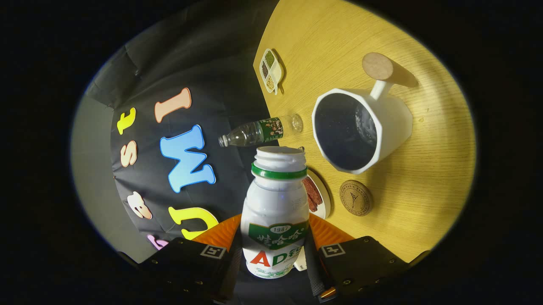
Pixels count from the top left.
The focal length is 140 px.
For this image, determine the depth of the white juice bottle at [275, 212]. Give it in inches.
Around 3.5 in

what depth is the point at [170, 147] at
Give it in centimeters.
Around 57.8 cm

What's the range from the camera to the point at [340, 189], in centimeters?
Around 27.1 cm

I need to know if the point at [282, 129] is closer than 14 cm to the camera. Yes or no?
No

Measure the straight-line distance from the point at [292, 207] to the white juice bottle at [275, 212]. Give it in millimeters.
Around 12 mm

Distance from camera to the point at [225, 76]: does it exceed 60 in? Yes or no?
No

